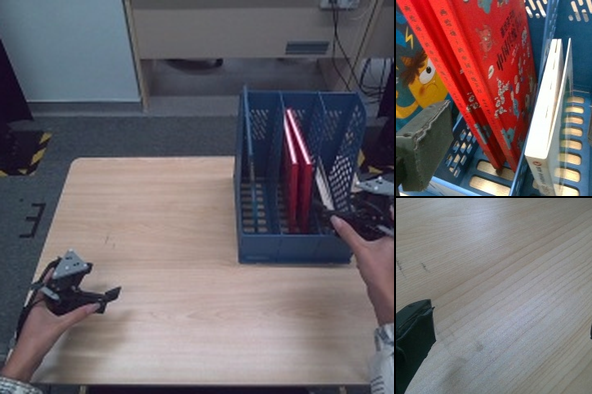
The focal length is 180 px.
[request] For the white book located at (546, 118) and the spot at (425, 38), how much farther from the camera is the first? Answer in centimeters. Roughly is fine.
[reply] 3 centimetres.
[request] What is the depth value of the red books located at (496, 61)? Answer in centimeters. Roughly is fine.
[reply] 15 centimetres.
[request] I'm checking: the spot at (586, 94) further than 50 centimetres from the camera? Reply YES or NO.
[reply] NO.
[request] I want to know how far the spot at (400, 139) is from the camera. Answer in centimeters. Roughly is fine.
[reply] 6 centimetres.
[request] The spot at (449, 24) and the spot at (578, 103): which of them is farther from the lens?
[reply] The spot at (578, 103).
